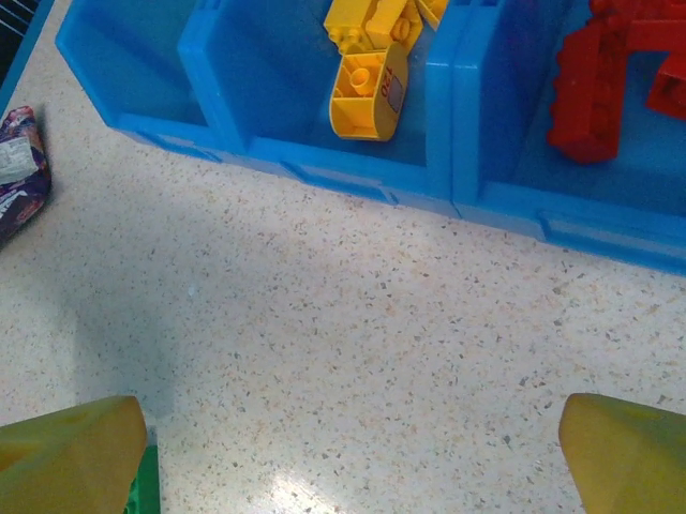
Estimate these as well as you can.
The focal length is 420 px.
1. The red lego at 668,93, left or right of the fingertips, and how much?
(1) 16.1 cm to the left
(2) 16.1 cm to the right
2
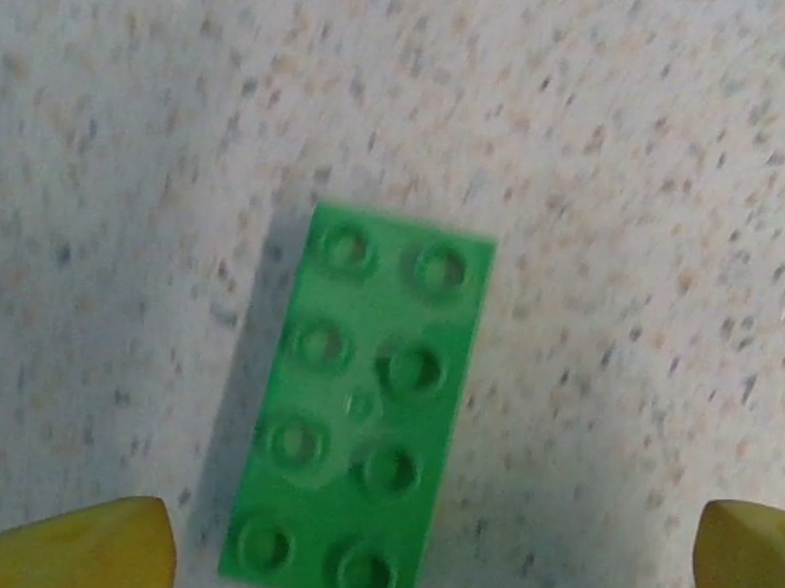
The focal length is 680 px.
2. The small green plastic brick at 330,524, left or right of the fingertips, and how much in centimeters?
1.6 cm to the left
